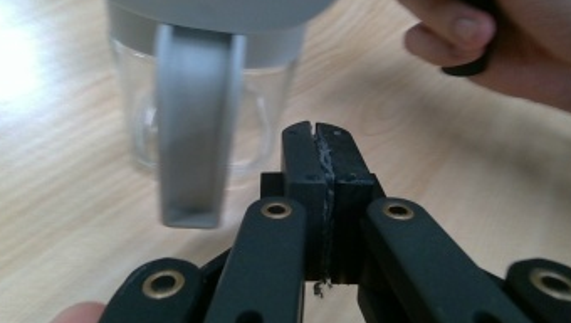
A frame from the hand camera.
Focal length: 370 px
Pixel (524, 305) vs pixel (31, 135): is the first one farther from the camera?

no

Between pixel (561, 54) and pixel (14, 286), which is nearer the lens?

pixel (14, 286)

What distance separates pixel (464, 31) from the camera, in meters? Number only.

0.156

Range to pixel (128, 169), in meters? Number only.

0.170

Depth estimate for pixel (516, 5), please. In meters, please. Number only.

0.142

